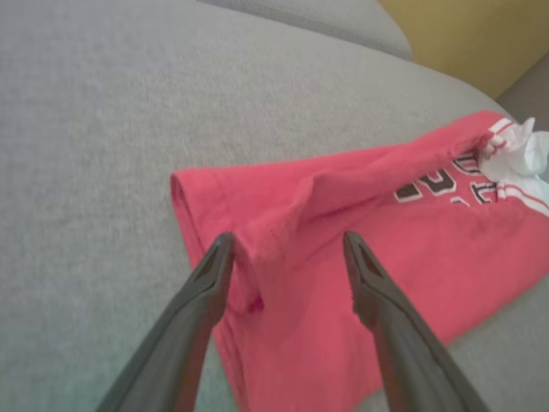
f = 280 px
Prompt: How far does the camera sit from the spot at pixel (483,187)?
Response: Roughly 24.8 centimeters.

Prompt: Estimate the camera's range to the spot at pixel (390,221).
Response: Roughly 18.2 centimeters.

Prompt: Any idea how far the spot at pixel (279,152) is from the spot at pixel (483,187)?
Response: Roughly 20.3 centimeters.

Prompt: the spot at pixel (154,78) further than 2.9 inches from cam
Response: Yes.

